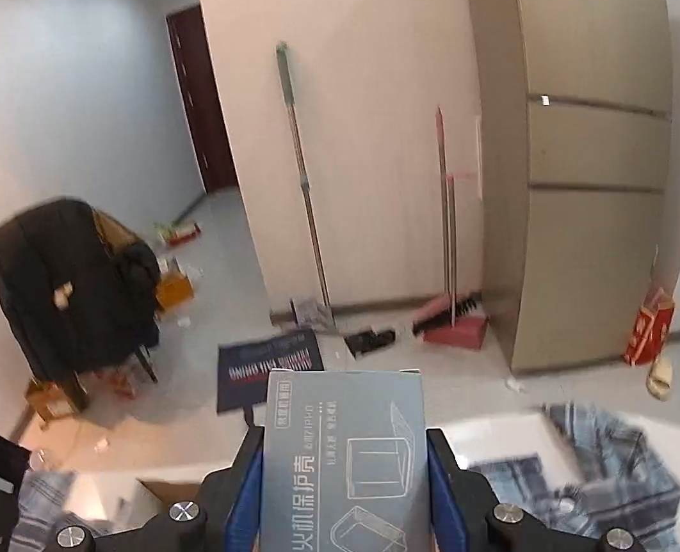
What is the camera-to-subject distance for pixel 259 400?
138.4 centimetres

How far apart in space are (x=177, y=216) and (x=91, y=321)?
2514mm

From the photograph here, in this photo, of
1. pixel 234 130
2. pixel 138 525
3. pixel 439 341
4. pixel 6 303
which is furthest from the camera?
pixel 439 341

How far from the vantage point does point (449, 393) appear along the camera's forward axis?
1284 millimetres

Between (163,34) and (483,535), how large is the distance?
4.473 metres

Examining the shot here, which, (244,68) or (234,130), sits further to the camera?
(234,130)

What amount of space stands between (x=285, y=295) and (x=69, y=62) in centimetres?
223.4

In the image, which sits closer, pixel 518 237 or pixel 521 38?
pixel 521 38

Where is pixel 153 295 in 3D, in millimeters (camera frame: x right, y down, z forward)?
(-680, 53, 1331)

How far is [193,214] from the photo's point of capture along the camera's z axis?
3617 mm

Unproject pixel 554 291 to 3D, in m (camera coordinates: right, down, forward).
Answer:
(0.684, 0.031, 1.130)

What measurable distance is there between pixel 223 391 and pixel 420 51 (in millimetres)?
1476

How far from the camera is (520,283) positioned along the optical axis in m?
1.146

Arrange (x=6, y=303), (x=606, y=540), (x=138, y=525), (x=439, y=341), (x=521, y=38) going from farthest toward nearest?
(x=439, y=341) > (x=6, y=303) > (x=521, y=38) > (x=138, y=525) > (x=606, y=540)

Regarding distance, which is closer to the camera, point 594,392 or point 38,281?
point 38,281

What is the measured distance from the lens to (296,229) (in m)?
1.572

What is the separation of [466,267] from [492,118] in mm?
650

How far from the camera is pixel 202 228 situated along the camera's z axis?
10.532 ft

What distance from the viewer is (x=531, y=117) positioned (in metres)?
0.884

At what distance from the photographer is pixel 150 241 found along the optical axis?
2.843 m

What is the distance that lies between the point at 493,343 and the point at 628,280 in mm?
602

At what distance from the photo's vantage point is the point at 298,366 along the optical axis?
151.8cm

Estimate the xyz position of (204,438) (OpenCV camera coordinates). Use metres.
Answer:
(-0.484, 0.561, 1.245)
